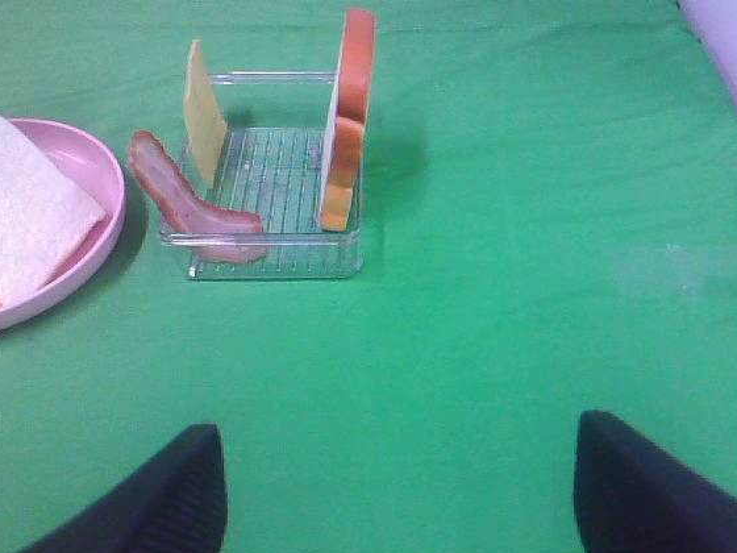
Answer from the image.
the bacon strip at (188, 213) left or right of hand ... left
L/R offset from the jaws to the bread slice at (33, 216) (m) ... left: 0.24
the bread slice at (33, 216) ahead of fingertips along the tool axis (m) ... 0.36
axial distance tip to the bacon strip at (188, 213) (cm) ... 34
